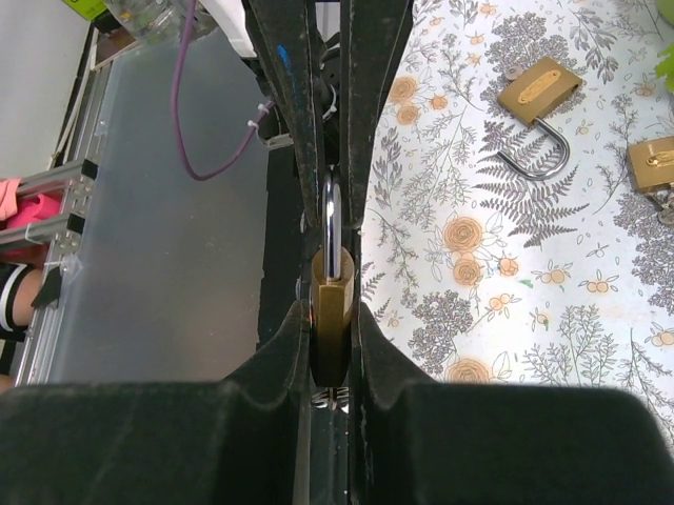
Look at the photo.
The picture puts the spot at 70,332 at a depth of 64 cm.
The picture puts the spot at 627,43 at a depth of 42 cm.
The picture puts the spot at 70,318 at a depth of 65 cm.
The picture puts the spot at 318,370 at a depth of 12 cm.
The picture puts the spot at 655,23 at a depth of 42 cm.
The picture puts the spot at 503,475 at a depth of 3 cm.
